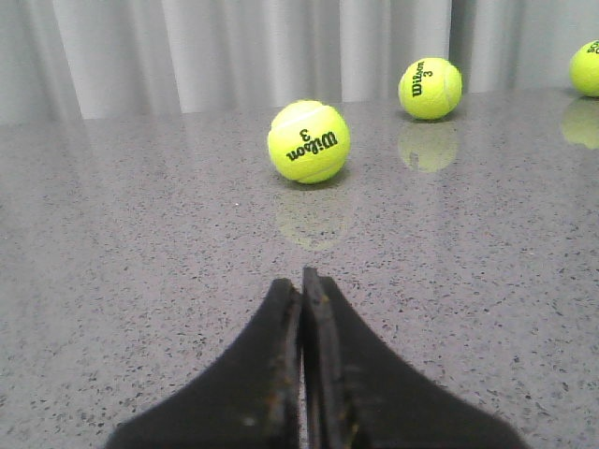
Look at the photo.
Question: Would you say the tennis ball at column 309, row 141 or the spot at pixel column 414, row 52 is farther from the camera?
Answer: The spot at pixel column 414, row 52, by depth.

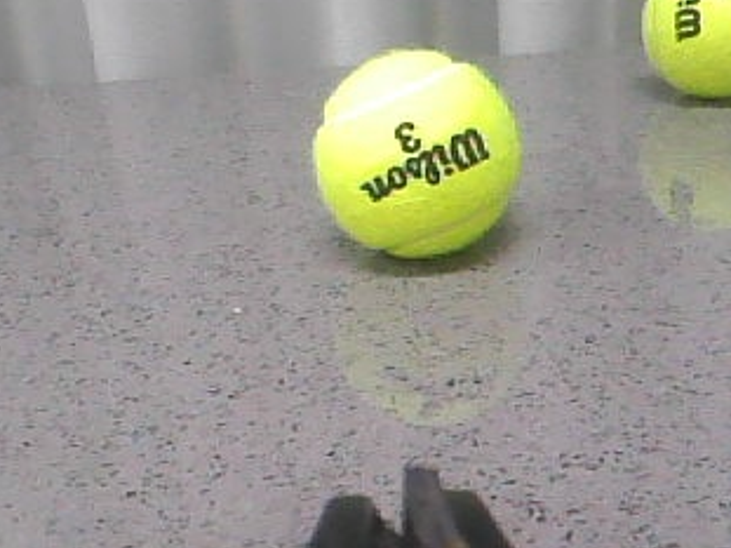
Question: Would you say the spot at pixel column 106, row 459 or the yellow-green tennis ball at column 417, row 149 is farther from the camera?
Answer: The yellow-green tennis ball at column 417, row 149, by depth.

